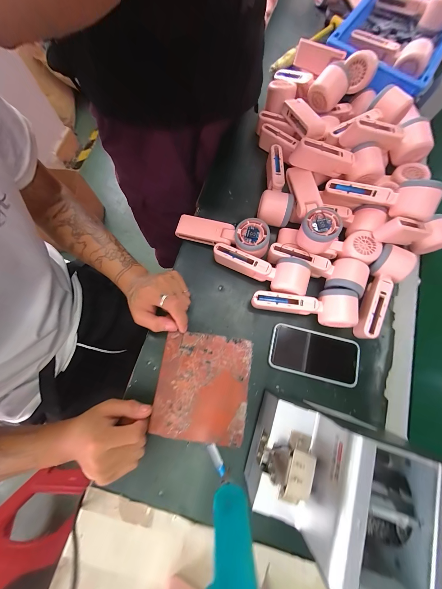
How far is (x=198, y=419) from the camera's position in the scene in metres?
0.303

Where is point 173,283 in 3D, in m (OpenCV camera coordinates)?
(-0.075, -0.018, 0.342)

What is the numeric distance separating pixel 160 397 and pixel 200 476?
13.5cm

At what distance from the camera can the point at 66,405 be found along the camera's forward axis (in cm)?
40.7

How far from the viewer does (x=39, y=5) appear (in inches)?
9.68

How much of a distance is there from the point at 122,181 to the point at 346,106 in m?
0.486

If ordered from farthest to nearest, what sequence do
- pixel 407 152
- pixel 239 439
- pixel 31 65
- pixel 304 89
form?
pixel 31 65
pixel 304 89
pixel 407 152
pixel 239 439

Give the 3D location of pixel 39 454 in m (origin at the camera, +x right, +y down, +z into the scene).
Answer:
(-0.249, 0.219, 0.299)

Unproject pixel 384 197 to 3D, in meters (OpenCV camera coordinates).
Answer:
(0.268, -0.159, 0.357)

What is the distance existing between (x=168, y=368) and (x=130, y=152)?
1.208 feet

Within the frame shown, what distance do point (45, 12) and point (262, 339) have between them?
500 mm

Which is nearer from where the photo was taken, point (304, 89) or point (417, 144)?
point (417, 144)

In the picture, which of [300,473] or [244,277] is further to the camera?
[244,277]

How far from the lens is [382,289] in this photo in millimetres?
356

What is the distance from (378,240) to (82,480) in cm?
116.4

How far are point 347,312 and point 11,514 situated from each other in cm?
112.2

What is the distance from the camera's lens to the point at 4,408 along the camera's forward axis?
38.7 cm

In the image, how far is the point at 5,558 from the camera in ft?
1.821

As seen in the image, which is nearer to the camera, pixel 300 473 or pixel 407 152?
pixel 300 473

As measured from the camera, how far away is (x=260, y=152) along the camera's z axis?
47.9cm

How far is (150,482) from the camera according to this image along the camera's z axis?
1.032ft

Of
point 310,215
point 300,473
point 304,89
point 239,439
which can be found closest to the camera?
point 300,473

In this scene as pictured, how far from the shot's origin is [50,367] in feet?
1.366
